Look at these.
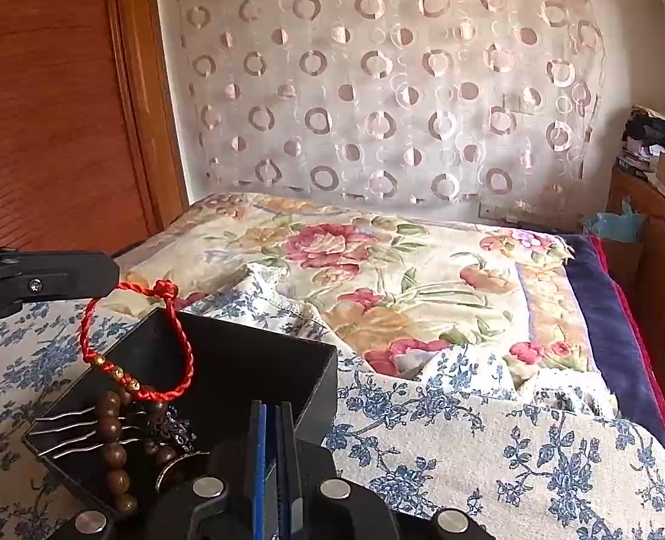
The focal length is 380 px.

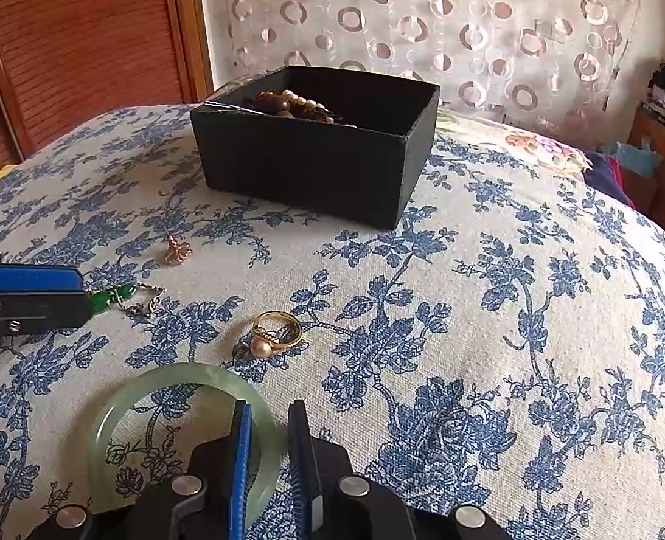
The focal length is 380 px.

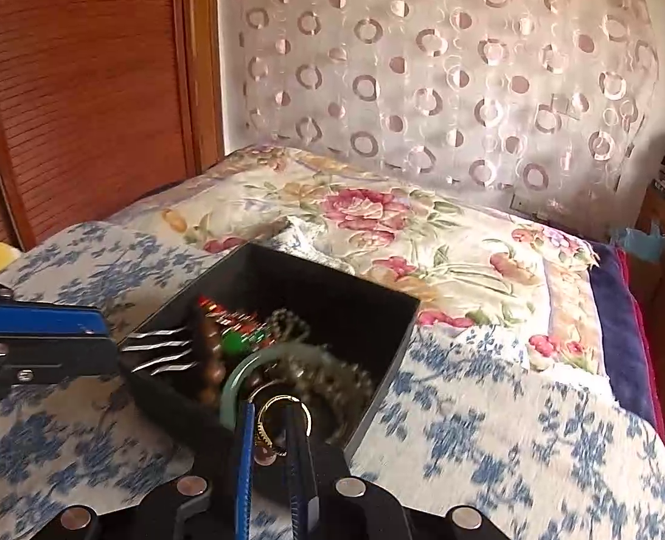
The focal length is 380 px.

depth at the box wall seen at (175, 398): 149mm
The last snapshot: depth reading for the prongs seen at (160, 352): 178mm
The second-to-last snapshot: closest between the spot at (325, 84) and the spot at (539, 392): the spot at (539, 392)
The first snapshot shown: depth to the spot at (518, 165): 1709mm
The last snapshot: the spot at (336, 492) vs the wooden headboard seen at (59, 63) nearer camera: the spot at (336, 492)
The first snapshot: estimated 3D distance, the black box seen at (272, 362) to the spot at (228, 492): 137mm
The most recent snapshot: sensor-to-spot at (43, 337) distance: 102mm
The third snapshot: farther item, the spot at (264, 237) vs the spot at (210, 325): the spot at (264, 237)
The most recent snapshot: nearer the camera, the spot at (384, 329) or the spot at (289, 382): the spot at (289, 382)
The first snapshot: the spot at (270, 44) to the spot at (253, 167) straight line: 735mm
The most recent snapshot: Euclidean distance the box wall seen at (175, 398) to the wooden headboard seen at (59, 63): 1005mm
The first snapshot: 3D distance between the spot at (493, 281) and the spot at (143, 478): 935mm
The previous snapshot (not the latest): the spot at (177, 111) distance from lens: 369mm
